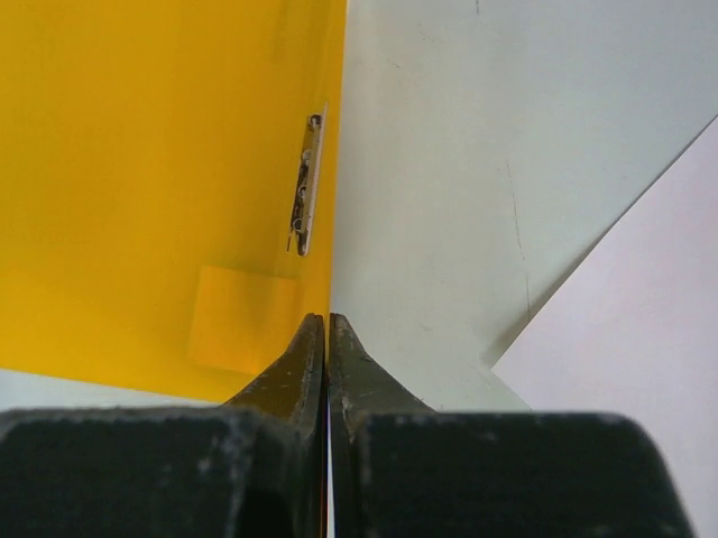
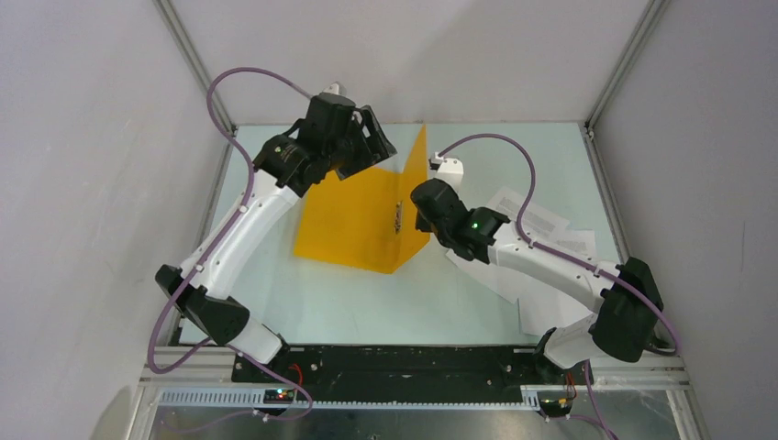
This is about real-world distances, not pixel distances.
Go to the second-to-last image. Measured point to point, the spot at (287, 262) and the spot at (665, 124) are 26 cm apart.
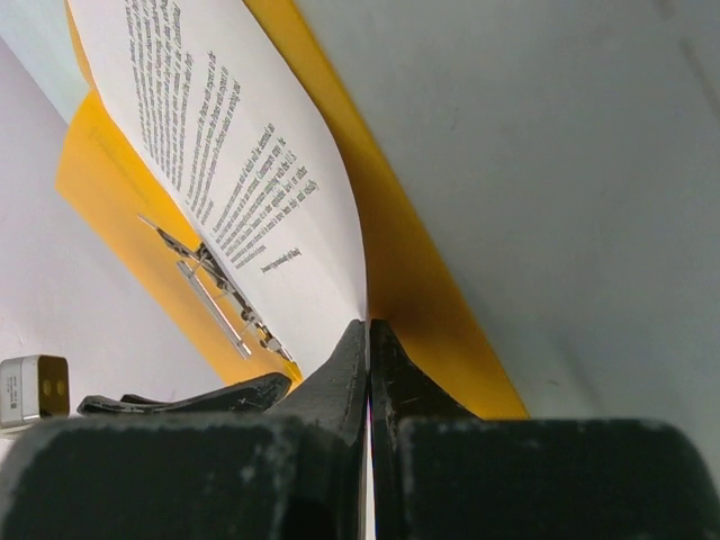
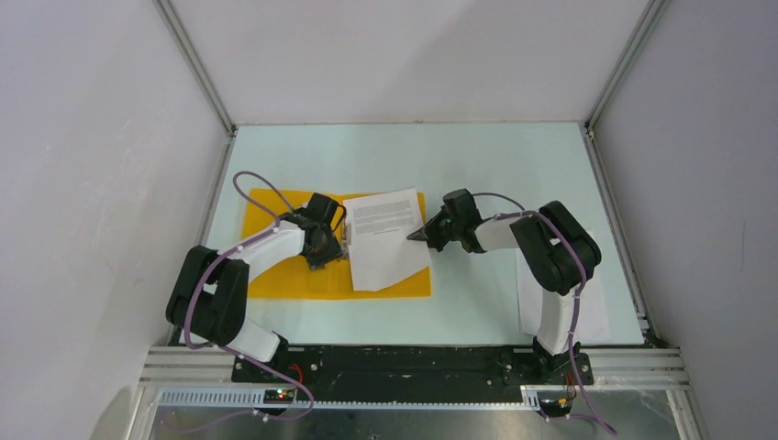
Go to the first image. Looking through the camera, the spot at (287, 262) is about 34 cm away.
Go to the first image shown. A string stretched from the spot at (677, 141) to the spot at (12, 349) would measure 51 cm.
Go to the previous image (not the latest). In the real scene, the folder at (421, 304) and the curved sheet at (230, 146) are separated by 8 cm, point to point.
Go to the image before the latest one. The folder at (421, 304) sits 12 cm from the camera.
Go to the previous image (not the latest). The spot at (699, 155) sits 5 cm from the camera.
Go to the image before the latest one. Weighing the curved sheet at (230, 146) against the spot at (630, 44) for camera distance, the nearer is the spot at (630, 44).
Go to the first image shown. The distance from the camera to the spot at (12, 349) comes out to 37 cm.
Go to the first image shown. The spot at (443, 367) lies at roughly 32 cm from the camera.
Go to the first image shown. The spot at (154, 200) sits 36 cm from the camera.
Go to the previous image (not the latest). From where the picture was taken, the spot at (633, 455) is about 3 cm away.
